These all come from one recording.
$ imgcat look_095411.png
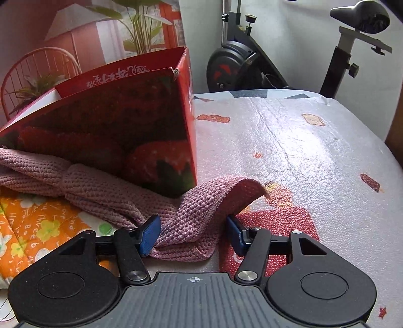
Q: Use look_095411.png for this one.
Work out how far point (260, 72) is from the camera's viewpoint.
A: 79.3 centimetres.
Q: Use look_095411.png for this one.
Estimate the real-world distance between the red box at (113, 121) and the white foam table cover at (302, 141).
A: 25.1 centimetres.
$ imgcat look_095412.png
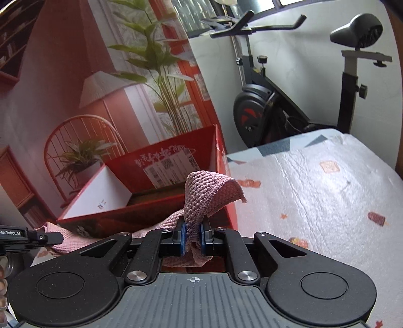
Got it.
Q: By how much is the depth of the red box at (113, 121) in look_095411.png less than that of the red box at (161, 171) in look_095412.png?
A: 31.7 centimetres.
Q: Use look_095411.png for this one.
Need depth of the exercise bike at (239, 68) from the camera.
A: 82.7 centimetres.
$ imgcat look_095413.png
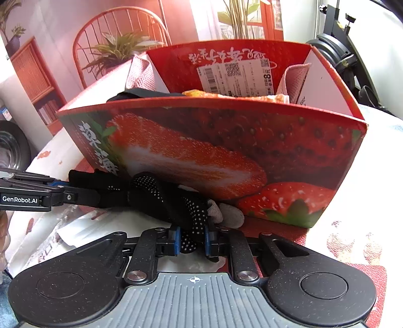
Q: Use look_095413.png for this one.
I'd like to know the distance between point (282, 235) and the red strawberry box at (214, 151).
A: 11.3 centimetres.
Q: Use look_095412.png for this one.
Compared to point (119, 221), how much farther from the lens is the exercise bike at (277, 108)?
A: 62.5 centimetres.
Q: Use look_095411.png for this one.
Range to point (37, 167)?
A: 13.4 centimetres.
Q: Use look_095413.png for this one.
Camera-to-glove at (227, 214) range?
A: 18.2 centimetres.
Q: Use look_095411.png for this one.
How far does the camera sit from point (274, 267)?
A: 11.7 centimetres.
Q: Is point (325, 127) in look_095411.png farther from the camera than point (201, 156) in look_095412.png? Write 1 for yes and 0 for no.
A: 0
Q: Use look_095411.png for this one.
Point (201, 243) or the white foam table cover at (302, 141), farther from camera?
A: The white foam table cover at (302, 141).
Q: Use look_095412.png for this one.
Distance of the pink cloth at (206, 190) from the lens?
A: 12.7 centimetres.
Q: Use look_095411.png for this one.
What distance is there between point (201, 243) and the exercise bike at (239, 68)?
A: 95.0 centimetres.
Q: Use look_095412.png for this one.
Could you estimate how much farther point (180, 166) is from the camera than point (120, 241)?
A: 35.8 centimetres.
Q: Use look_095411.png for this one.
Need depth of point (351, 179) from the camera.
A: 17.6 centimetres.
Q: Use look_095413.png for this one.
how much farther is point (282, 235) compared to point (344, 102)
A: 7.1 centimetres.
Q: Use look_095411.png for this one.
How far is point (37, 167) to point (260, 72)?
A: 96.3 centimetres.
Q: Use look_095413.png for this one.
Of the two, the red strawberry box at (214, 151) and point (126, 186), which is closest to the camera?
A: The red strawberry box at (214, 151).
